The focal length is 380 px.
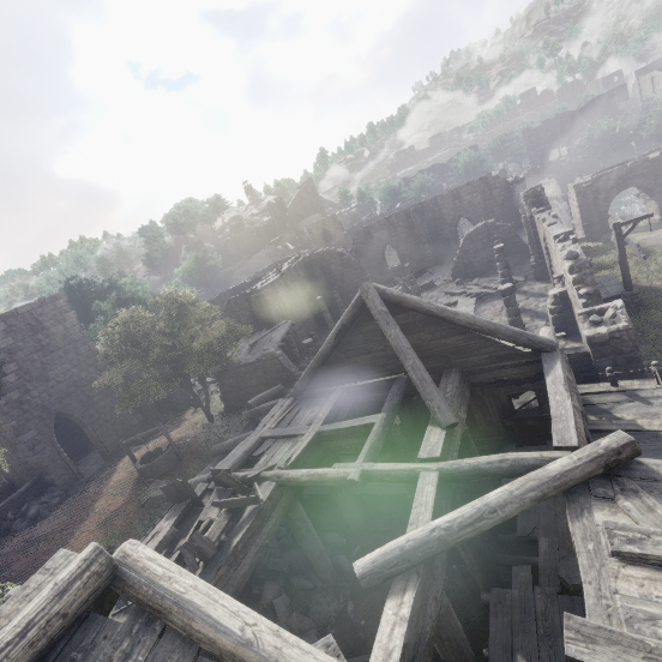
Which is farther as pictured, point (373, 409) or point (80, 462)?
point (80, 462)

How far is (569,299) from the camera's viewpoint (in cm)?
1875

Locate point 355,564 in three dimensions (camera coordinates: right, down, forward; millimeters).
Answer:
(378, 3721, 6036)

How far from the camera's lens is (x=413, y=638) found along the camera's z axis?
5193mm

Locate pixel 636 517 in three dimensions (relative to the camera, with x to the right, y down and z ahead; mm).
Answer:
(4190, 2581, 5449)

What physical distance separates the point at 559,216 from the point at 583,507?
54731 mm

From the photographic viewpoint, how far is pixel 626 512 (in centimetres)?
555

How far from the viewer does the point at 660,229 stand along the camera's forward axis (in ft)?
102

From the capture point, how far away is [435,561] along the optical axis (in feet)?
21.0

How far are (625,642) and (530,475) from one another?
93.0 inches

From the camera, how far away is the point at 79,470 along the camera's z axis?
22.1 metres

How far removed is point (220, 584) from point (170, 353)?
40.1 ft

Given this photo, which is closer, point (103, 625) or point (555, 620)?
point (103, 625)

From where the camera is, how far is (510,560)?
28.9ft

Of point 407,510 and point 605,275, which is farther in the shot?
point 605,275

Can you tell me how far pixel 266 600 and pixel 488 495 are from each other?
24.2ft

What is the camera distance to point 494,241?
29.6 meters

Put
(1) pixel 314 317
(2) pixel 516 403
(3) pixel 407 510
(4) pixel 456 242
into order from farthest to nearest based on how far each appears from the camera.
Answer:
(4) pixel 456 242 > (1) pixel 314 317 > (2) pixel 516 403 > (3) pixel 407 510

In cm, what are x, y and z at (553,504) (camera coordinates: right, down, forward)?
(551, 433, 974)

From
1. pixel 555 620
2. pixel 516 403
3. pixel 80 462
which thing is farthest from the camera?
pixel 80 462

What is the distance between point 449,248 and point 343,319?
34109 mm

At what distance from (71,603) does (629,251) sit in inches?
1382

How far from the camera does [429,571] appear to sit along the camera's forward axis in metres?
6.11
